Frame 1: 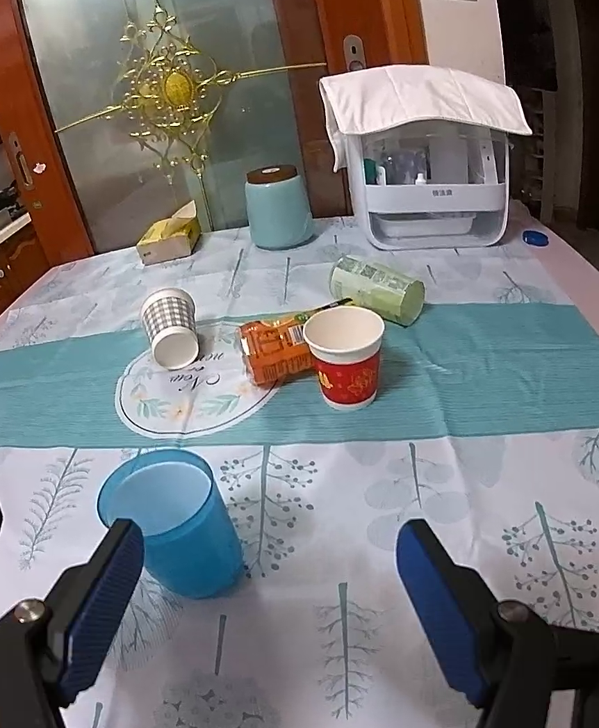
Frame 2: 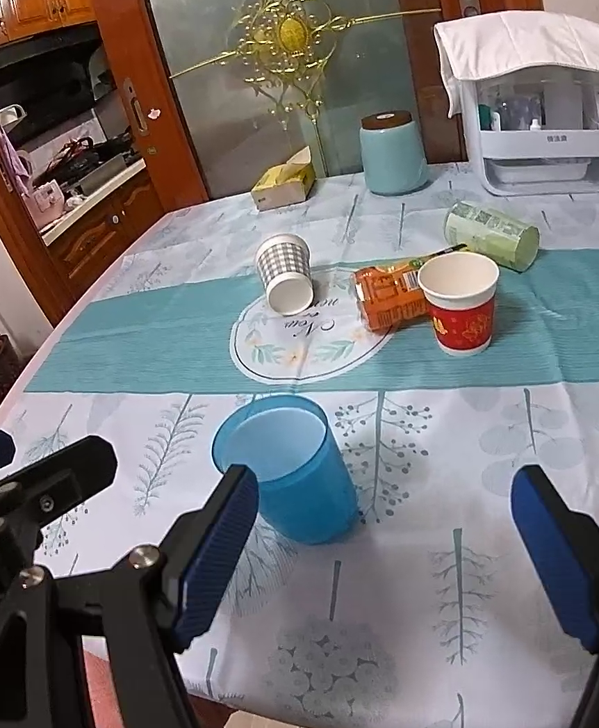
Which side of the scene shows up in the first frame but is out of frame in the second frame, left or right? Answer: right
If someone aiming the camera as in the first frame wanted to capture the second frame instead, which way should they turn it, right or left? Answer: left
